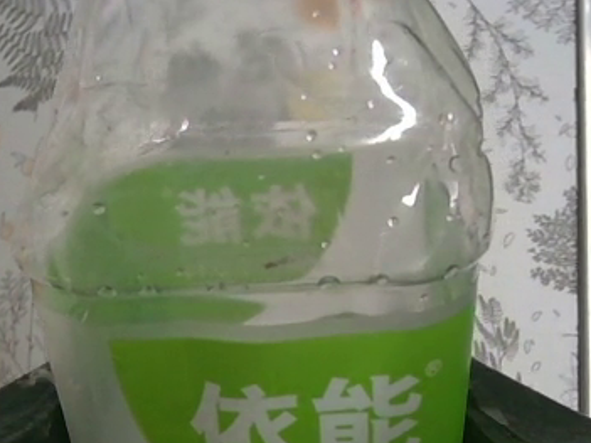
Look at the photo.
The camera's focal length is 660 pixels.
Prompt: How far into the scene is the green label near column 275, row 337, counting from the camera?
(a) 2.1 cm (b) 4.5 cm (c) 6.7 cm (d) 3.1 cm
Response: c

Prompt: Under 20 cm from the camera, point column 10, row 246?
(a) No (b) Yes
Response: a

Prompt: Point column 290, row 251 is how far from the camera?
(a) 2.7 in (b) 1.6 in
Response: a

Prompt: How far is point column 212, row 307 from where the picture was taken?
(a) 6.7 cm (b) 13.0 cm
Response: a

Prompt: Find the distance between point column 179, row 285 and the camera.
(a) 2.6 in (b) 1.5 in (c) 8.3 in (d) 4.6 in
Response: a

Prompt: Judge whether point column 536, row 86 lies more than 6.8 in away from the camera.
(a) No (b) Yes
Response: b

